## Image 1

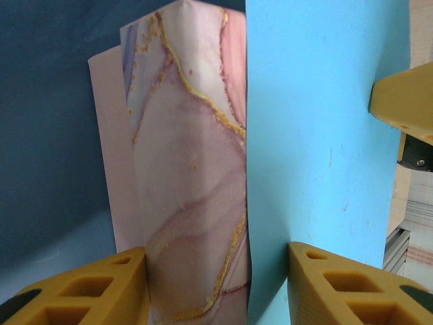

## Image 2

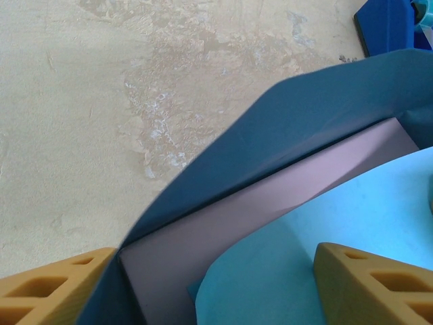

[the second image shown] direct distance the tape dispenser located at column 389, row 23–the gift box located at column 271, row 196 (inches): 14.5
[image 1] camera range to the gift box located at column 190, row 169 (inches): 2.3
